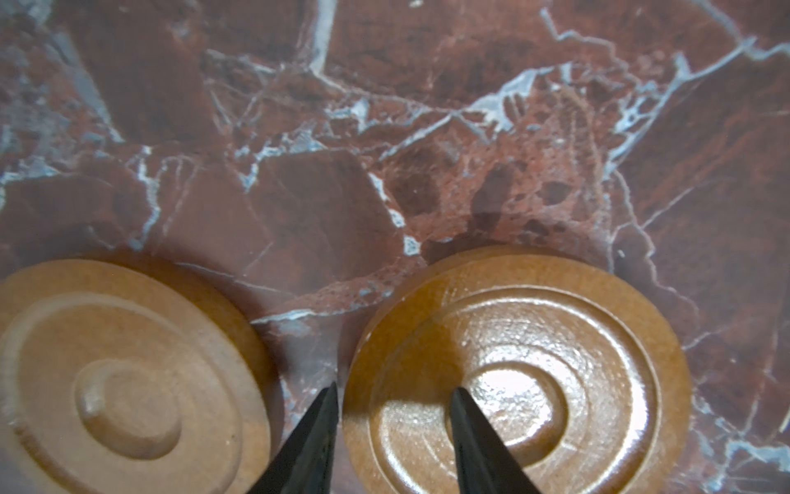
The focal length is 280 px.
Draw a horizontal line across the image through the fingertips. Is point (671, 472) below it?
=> yes
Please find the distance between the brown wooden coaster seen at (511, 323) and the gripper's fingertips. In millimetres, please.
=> 48 mm
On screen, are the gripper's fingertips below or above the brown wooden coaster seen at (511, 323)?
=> below
